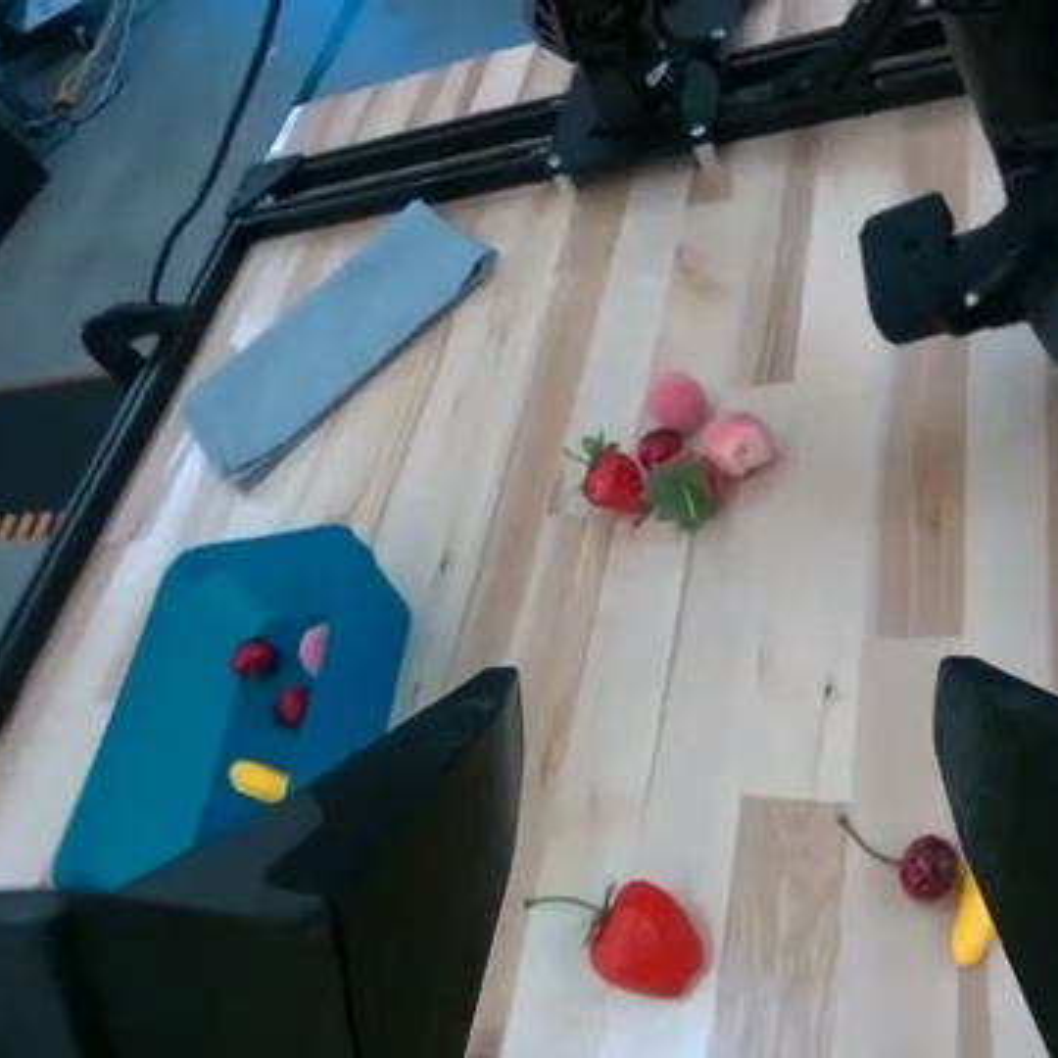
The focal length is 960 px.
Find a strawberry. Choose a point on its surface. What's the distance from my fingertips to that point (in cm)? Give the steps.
Where the fingertips would meet: at (724, 704), depth ≈ 11.0 cm
Strawberry: at (642, 938), depth ≈ 36.2 cm
Ahead = object depth - fingertip depth = 36.2 - 11.0 = 25.2 cm
Right of the fingertips ≈ -0.8 cm
Down from the fingertips ≈ 13.4 cm
Total distance = √(ahead² + right² + down²) = √(25.2² + (-0.8)² + 13.4²) = 28.6 cm
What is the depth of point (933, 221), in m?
0.407
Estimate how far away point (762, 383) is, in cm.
52.3
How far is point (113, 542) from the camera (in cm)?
66.0
